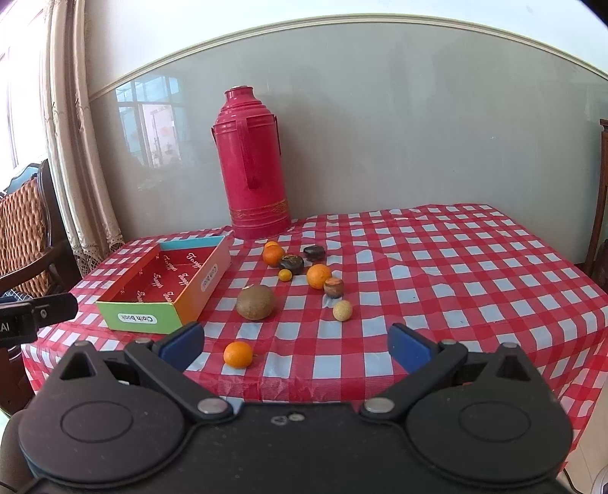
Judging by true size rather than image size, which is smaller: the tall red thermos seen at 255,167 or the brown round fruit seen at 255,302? The brown round fruit.
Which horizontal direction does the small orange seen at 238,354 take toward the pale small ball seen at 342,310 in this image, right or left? Right.
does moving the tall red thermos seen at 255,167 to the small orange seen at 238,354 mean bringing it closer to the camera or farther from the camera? Closer.
